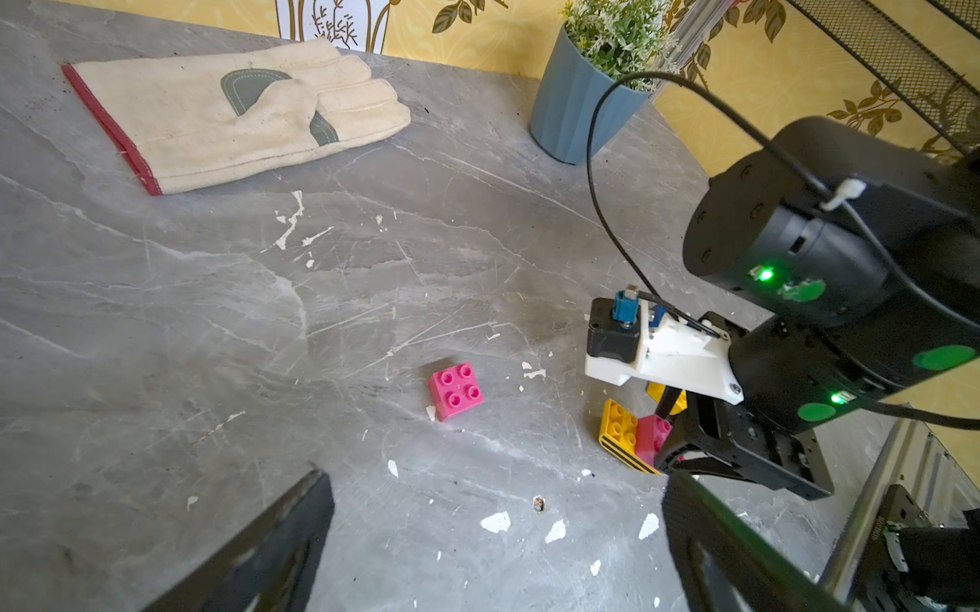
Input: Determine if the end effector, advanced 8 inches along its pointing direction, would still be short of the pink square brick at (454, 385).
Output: no
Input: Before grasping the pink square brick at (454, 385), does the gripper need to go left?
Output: yes
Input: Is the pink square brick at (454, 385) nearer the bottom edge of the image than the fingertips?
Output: no
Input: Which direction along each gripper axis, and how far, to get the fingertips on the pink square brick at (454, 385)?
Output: left by 1.1 inches / down by 3.2 inches / forward by 5.3 inches
